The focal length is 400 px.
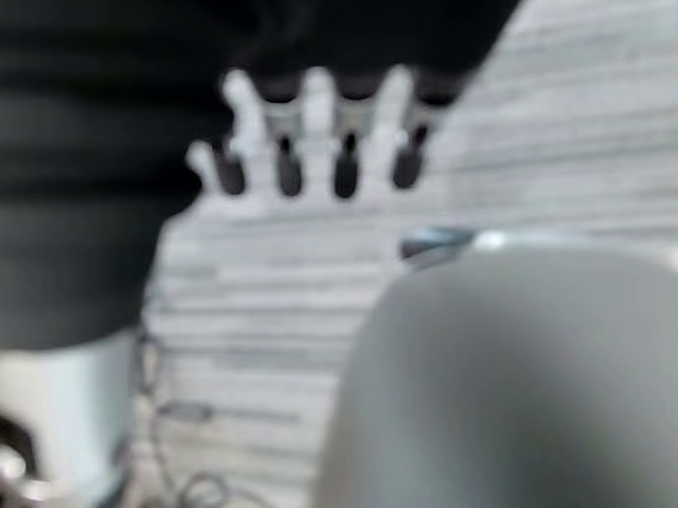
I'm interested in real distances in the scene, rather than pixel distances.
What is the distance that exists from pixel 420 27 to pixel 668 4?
631 mm

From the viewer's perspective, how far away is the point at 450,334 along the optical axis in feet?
0.541

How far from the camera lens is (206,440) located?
0.794 m

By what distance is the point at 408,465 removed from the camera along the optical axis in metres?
0.138

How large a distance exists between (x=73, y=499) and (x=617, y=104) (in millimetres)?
658

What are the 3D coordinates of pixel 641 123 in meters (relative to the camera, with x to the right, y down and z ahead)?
(0.381, -0.164, 0.530)

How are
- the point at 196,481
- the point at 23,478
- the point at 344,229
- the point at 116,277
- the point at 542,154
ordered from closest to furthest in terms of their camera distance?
the point at 116,277, the point at 23,478, the point at 542,154, the point at 344,229, the point at 196,481

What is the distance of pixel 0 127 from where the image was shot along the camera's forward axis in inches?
2.07

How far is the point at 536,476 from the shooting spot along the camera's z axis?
131 mm

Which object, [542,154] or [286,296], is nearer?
[542,154]

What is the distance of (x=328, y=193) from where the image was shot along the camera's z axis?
656 mm

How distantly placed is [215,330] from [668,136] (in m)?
0.747

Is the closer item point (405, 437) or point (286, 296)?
point (405, 437)

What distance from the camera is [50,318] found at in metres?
0.078

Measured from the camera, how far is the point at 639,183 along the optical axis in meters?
0.540

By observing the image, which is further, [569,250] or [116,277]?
[569,250]

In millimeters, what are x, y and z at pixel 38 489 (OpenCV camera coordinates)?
(-83, 65, 106)

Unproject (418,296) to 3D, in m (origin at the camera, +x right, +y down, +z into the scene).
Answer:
(0.035, 0.019, 0.180)

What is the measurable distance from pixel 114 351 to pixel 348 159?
103mm

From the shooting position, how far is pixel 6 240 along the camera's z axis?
65 millimetres

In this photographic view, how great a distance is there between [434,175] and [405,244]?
4.39 inches

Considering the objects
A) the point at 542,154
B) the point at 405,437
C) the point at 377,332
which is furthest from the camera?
the point at 542,154

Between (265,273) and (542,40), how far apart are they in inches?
21.03
